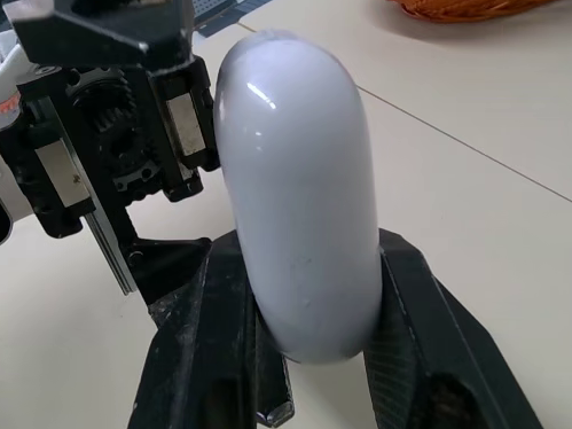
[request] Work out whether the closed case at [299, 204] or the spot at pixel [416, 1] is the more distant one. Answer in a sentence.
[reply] Of the closed case at [299, 204] and the spot at pixel [416, 1], the one sitting further away is the spot at pixel [416, 1].
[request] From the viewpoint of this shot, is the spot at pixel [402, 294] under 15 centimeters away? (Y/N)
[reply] Y
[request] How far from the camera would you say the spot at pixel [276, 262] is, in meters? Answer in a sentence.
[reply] Measured from the camera, the spot at pixel [276, 262] is 0.066 meters away.
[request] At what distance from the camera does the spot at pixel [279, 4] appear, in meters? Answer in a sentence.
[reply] The spot at pixel [279, 4] has a depth from the camera of 0.681 meters.
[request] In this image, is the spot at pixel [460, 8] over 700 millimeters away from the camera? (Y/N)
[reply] N
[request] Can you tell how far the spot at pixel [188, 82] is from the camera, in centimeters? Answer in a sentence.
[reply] The spot at pixel [188, 82] is at a depth of 13.4 centimeters.
